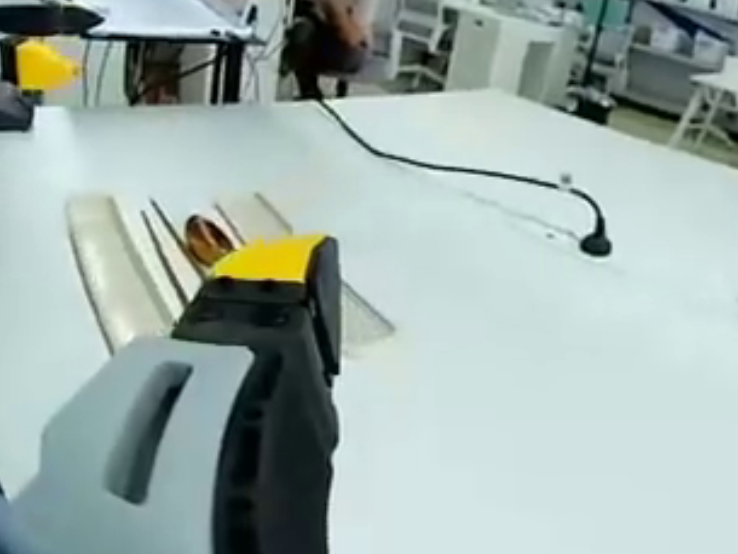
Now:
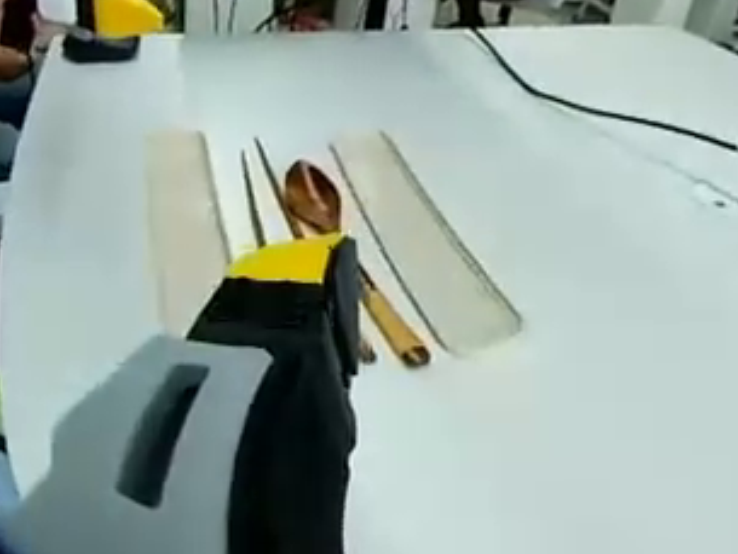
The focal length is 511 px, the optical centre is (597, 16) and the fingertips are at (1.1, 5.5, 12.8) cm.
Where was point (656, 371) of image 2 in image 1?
[516, 365]
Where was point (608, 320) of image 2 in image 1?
[469, 331]
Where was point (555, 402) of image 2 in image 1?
[438, 399]
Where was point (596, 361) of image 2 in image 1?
[465, 364]
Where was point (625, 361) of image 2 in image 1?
[489, 361]
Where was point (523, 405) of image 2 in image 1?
[414, 403]
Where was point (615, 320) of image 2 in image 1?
[475, 330]
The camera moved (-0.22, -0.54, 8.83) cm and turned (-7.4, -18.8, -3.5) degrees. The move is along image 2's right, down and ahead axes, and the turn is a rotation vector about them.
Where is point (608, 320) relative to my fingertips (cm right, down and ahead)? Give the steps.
Same point in image 1: (469, 331)
Lens distortion: too large to triangulate
Estimated depth ≈ 28.8 cm
Right of the camera ≈ 0.7 cm
Down from the camera ≈ 19.6 cm
From the fingertips = (right, down, depth) - fingertips = (0.7, 19.6, 28.8) - (1.1, 5.5, 12.8) = (-0.4, 14.1, 16.0) cm
Between the fingers? no
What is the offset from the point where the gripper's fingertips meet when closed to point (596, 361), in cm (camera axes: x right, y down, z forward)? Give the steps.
Same point in image 1: (465, 364)
Lens distortion: too large to triangulate
Estimated depth ≈ 25.1 cm
Right of the camera ≈ -0.1 cm
Down from the camera ≈ 20.3 cm
From the fingertips = (right, down, depth) - fingertips = (-0.1, 20.3, 25.1) - (1.1, 5.5, 12.8) = (-1.2, 14.8, 12.3) cm
Between the fingers? no
